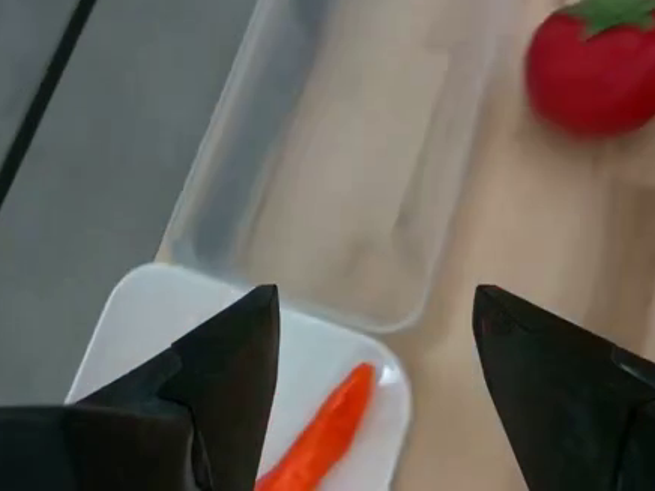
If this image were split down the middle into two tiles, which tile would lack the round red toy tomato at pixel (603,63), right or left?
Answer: left
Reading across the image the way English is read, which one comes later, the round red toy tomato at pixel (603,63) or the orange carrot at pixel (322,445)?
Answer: the round red toy tomato
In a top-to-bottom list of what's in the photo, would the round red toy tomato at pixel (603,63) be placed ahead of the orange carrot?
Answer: yes
